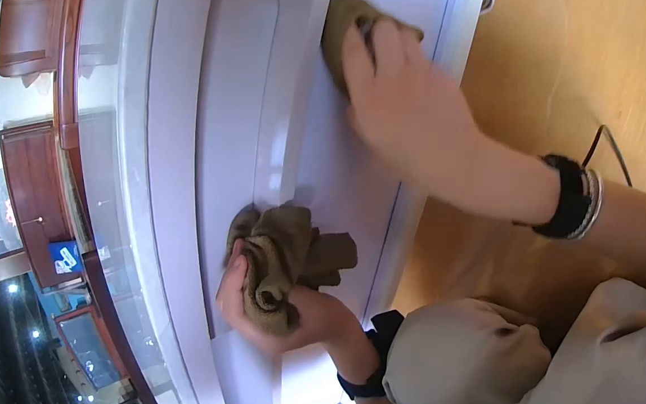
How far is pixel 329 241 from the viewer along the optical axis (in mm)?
267

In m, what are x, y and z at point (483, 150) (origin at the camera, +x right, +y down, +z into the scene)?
(0.104, -0.033, 0.207)

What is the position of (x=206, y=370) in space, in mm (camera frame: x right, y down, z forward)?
(-116, 158, 289)

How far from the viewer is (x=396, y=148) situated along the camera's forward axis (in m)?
0.217

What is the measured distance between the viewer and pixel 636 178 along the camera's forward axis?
322 mm

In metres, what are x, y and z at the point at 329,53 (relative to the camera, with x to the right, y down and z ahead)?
(0.002, -0.096, 0.212)

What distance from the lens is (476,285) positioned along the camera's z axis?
1.836 feet

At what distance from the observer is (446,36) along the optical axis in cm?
31.5

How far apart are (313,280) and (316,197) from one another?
0.072m

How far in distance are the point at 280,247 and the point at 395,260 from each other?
25.5 cm

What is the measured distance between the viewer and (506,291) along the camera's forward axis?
0.518 metres

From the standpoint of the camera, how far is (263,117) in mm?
243

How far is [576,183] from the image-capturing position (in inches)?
7.93

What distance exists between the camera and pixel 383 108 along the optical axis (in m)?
0.211
